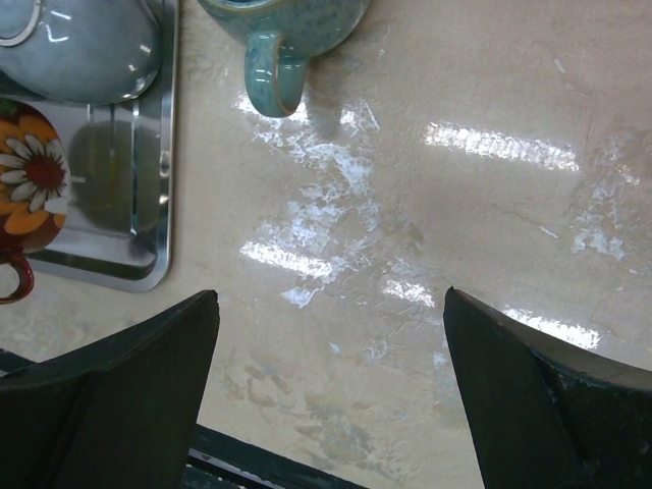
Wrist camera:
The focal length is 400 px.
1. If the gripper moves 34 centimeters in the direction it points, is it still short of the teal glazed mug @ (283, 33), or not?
no
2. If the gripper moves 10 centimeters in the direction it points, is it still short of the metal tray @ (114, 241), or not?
yes
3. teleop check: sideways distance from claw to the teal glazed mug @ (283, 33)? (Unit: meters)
Close to 0.025 meters to the left.
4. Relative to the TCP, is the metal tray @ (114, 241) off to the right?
no
